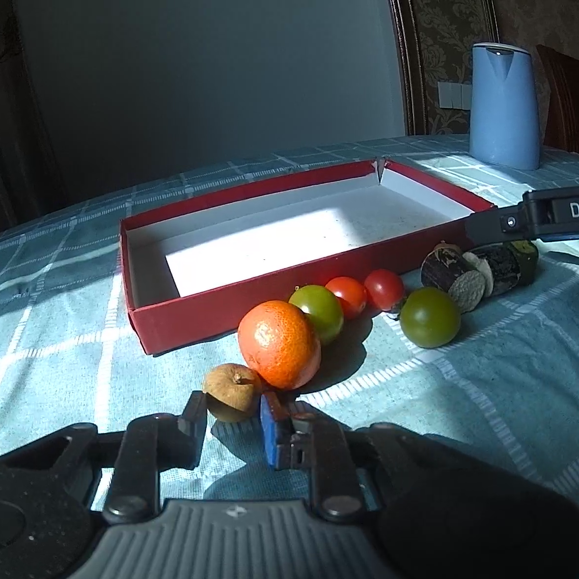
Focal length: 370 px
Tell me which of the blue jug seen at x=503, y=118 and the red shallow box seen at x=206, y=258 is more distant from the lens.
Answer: blue jug
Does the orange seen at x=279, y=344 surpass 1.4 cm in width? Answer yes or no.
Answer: yes
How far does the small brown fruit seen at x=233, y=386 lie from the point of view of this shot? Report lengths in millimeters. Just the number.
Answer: 148
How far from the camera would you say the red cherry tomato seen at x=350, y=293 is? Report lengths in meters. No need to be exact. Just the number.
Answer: 0.21
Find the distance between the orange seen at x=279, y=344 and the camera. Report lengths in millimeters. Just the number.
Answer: 163
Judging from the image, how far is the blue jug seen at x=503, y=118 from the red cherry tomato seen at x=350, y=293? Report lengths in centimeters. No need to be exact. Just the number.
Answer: 56
